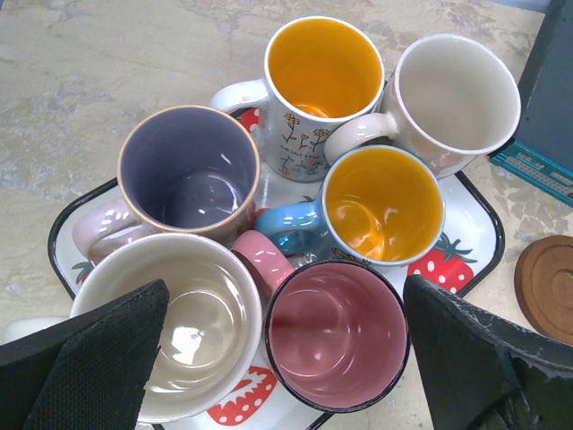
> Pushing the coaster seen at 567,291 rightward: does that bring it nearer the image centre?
no
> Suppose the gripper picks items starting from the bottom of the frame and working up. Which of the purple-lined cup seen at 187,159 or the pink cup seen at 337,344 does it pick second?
the purple-lined cup
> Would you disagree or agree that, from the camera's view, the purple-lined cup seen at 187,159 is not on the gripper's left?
disagree
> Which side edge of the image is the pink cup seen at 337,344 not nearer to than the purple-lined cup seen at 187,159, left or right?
left
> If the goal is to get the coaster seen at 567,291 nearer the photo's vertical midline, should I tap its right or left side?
right
